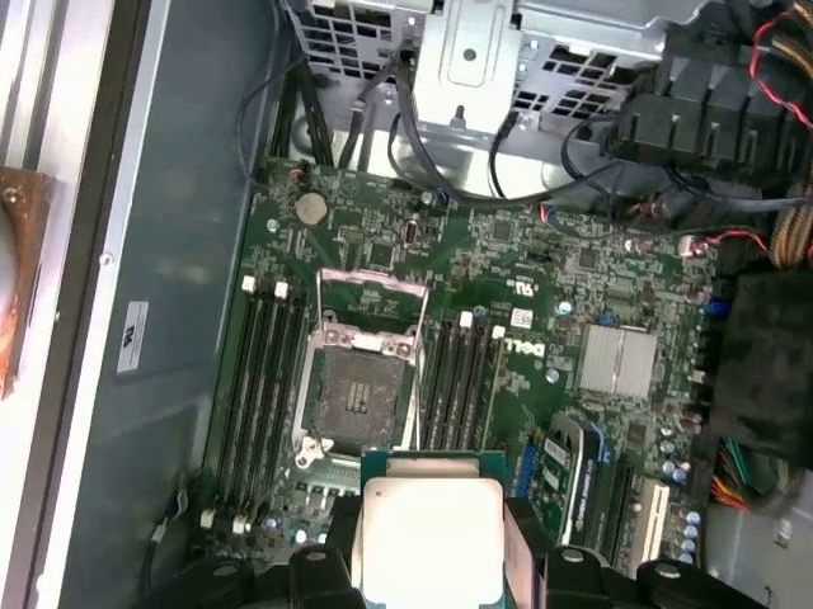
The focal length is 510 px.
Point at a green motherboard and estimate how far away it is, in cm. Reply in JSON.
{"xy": [399, 320], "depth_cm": 32.5}
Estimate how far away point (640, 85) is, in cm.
26.4
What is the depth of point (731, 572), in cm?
30.2
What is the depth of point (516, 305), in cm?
32.6
